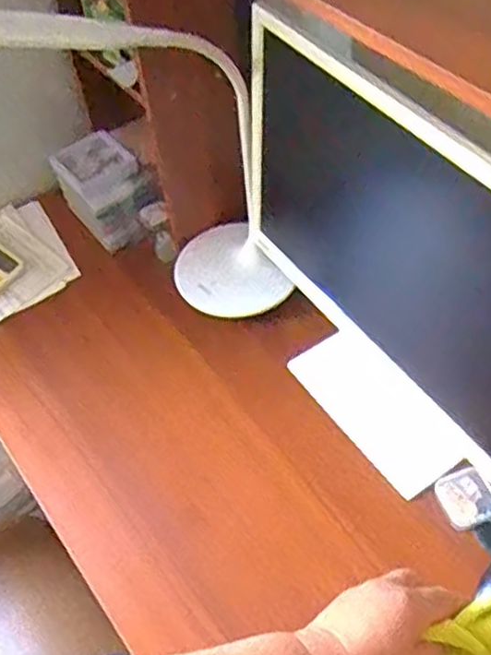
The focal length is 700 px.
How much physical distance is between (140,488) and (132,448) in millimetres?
54

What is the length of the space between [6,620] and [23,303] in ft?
1.356

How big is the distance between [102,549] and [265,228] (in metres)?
0.420

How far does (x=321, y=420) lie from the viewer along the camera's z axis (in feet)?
2.691

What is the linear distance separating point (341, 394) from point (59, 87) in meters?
0.665

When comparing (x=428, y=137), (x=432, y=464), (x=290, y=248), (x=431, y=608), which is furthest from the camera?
(x=290, y=248)

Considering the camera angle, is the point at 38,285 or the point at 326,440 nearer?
the point at 326,440

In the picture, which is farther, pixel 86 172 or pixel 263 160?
pixel 86 172

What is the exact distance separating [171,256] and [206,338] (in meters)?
0.148

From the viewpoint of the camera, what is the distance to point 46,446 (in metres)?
0.899

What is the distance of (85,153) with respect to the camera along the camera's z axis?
102.3 cm

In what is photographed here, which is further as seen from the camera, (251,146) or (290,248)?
(290,248)

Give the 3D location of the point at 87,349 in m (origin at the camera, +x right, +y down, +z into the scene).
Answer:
(-0.212, 0.028, 0.955)

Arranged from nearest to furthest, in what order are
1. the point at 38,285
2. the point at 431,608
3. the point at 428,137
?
the point at 431,608 < the point at 428,137 < the point at 38,285

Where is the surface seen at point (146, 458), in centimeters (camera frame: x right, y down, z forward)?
(-11.8, 15.6, 84.9)

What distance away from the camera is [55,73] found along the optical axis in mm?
1070

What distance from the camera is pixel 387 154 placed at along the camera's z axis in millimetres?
769

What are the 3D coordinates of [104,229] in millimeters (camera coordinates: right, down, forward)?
(-198, -140, 994)

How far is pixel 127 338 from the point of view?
3.106 ft

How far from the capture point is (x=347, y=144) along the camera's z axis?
771 millimetres

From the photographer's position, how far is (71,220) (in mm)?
1021

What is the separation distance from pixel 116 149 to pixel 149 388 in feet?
1.147

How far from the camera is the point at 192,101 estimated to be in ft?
2.753
